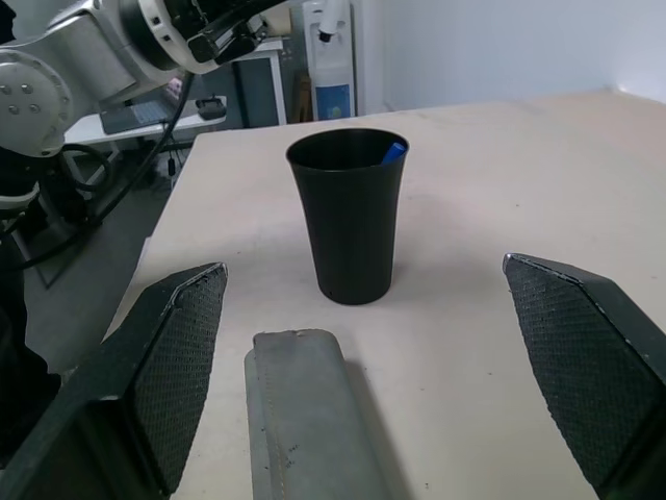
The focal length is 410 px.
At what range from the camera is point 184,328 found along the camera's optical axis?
0.07 m

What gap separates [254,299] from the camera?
331 mm

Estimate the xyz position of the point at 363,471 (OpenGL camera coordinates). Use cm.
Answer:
(1.8, -9.8, -17.9)

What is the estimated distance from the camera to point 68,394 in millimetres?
57

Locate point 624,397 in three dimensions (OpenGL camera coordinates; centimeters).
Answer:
(4.7, -2.3, -6.2)

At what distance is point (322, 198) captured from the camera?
261 millimetres

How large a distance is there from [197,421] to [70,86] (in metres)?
0.26

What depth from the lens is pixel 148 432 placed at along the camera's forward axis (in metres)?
0.06

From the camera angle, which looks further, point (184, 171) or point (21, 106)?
point (184, 171)

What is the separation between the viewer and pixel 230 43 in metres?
0.26

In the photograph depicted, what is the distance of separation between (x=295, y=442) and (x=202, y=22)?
24.2 centimetres

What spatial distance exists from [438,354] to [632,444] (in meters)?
0.21

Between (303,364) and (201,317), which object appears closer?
(201,317)

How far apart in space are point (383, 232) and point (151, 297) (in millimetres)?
225

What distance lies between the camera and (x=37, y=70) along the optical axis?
0.786ft

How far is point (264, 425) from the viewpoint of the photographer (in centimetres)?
19.6

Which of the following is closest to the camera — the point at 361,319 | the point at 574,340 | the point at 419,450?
the point at 574,340

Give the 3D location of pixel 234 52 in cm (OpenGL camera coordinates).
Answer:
(-5.6, 12.6, -26.3)

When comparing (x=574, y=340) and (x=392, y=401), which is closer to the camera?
(x=574, y=340)

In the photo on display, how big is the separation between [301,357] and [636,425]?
18.6 centimetres

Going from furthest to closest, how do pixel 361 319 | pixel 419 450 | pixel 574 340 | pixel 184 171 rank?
pixel 184 171, pixel 361 319, pixel 419 450, pixel 574 340

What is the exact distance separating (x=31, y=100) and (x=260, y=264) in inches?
7.96

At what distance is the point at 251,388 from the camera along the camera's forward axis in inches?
8.49
